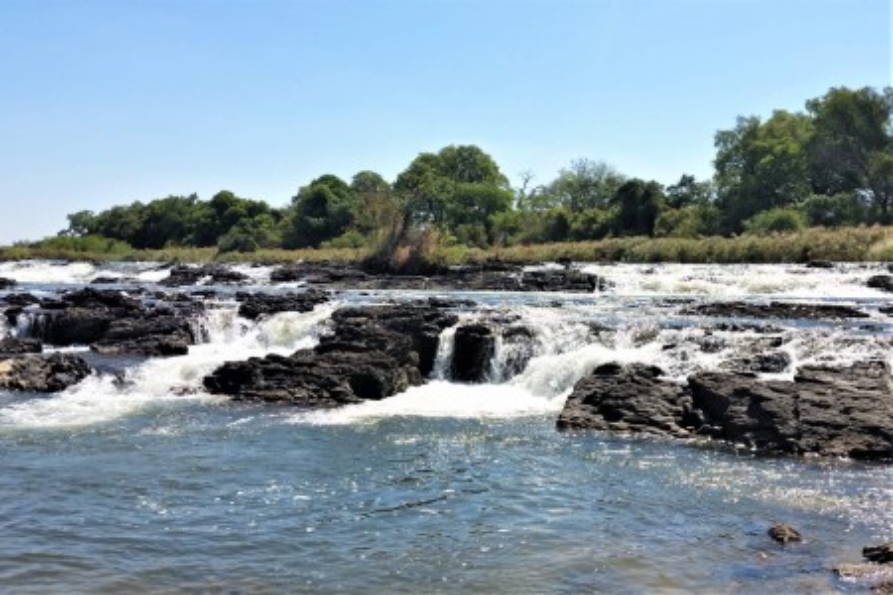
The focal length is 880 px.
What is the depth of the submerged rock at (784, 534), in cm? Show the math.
Edges: (768, 528), (801, 540)
Actual size ≈ 33.4 cm
Size in the image = √((801 - 768)² + (540 - 528)²) = 35 px
Distance from the camera = focal length × actual size / size in the image = 880 × 33.4 / 35 = 839.8 cm
